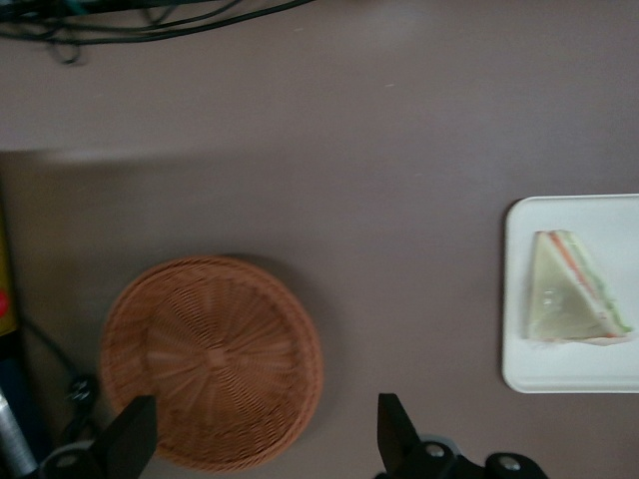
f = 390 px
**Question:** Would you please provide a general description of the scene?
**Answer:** A plain greyish surface holds a round, reddish-brown woven item and, on the right, a white tray bearing a triangular sandwich. Dark cables run across the upper left, and black gripper parts are visible along the bottom edge.

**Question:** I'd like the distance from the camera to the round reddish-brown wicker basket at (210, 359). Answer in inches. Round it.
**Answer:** 21

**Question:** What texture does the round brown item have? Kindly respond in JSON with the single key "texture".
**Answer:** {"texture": "woven, with strands radiating from the centre"}

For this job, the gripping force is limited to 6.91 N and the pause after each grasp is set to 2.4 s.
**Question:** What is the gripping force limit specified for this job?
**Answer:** The gripping force limit is 6.91 N.

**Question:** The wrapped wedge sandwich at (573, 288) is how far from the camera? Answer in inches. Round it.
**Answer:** 20

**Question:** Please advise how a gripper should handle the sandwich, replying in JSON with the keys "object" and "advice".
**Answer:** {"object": "sandwich", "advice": "Grasp it gently with light, even pressure, as it is soft and could be crushed."}

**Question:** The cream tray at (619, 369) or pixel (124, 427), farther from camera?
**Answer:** cream tray at (619, 369)

